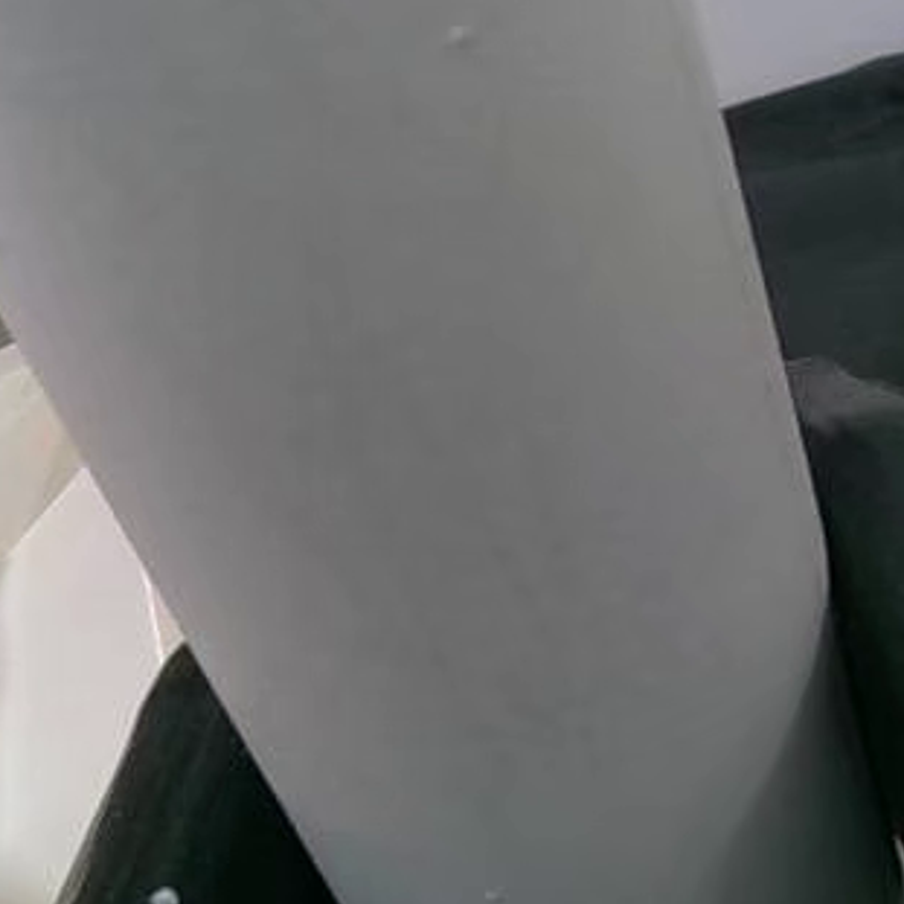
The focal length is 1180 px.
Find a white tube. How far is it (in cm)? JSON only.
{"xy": [283, 68], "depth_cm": 5.2}
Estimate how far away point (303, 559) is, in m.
0.056
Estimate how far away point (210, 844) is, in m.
0.061
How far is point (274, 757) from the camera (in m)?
0.062
